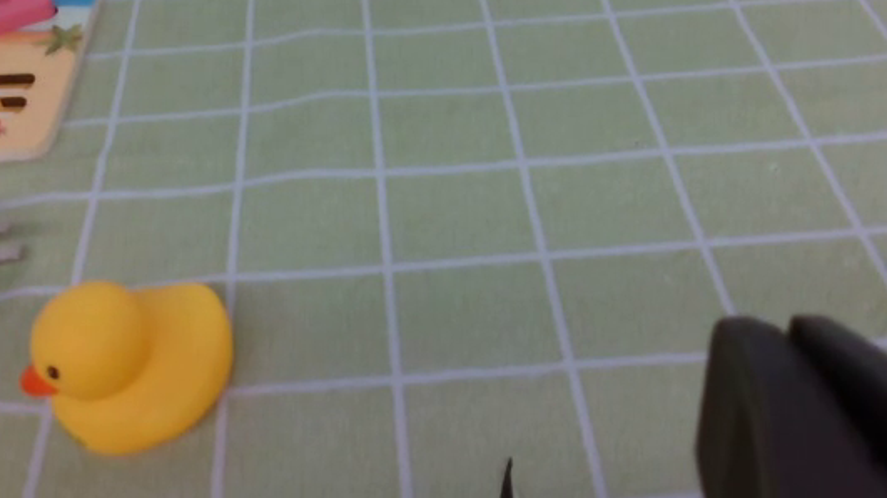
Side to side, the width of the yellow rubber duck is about 0.054 m.
